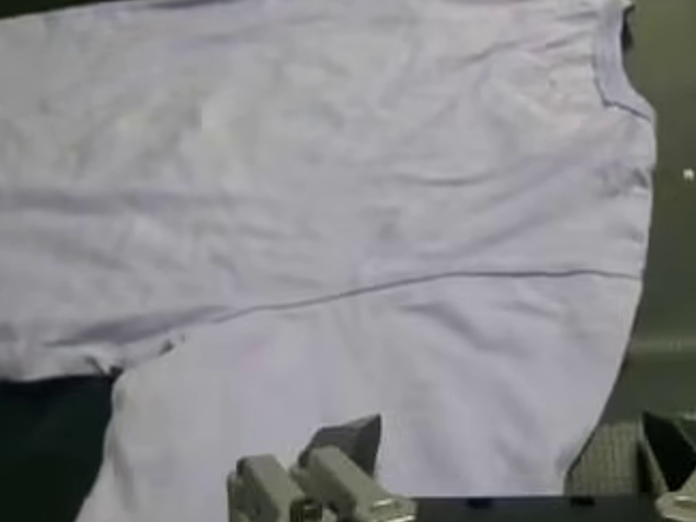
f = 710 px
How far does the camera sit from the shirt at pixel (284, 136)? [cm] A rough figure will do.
Around 41 cm

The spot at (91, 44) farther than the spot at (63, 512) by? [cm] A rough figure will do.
Around 29 cm

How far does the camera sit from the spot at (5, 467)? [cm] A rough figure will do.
Around 29 cm

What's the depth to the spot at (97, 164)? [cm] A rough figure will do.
Around 44 cm

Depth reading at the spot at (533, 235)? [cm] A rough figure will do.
Around 30 cm

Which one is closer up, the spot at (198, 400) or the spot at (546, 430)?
The spot at (546, 430)

